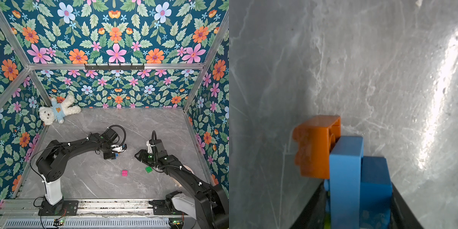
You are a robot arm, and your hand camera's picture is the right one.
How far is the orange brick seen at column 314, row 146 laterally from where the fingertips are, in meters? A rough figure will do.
left 0.03m
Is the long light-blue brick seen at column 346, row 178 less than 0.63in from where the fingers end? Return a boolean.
false
